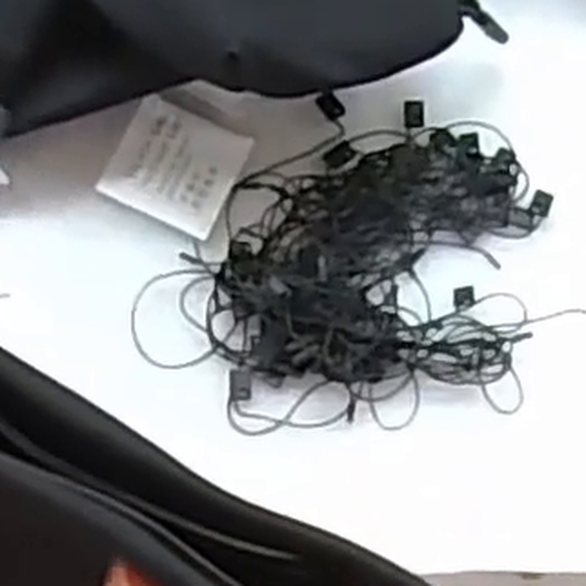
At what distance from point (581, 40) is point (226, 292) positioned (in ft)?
0.535

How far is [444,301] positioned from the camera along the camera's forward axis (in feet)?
1.238

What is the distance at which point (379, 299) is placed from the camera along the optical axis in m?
0.379

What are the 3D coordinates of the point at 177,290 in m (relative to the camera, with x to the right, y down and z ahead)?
(-0.039, -0.001, 0.390)

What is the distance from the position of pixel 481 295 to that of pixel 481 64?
90 mm

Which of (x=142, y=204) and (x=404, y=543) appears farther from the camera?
(x=142, y=204)

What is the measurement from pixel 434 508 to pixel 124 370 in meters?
0.114

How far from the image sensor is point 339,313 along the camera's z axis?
36.9 cm

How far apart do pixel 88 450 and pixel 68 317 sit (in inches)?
7.52

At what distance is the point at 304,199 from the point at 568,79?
110 mm

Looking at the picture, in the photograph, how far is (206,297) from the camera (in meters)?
0.389

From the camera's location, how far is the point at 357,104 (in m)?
0.410

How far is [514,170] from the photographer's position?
1.305 ft

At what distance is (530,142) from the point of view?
1.327ft

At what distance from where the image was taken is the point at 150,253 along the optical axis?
39.5cm

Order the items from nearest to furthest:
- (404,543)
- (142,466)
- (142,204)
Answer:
(142,466)
(404,543)
(142,204)

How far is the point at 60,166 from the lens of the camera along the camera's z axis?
40.2 centimetres

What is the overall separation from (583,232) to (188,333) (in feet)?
0.468

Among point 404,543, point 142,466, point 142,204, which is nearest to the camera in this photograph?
point 142,466

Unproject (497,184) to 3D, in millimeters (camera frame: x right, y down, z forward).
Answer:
(72, -38, 396)

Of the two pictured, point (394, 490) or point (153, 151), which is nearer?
point (394, 490)

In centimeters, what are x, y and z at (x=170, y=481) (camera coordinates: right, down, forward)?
(-2.2, 3.5, 20.6)
